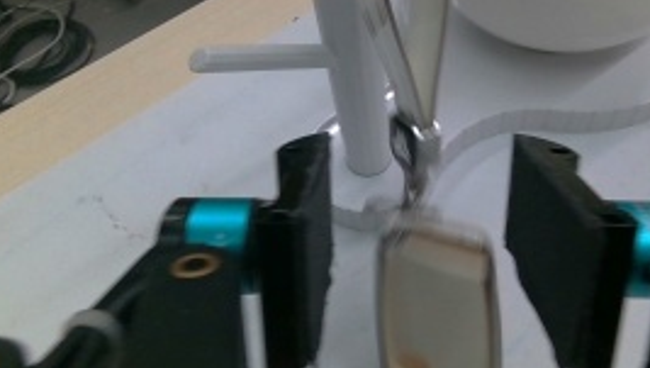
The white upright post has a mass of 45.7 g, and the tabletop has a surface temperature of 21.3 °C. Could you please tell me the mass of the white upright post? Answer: The white upright post has a mass of 45.7 g.
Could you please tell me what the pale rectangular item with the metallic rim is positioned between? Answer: It is between the two black jaws of the gripper.
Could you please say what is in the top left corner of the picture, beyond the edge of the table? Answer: It is a bundle of dark, coiled cables or cords on the floor.
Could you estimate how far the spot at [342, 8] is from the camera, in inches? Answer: 6.1
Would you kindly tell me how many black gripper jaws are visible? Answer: There are two black gripper jaws visible.
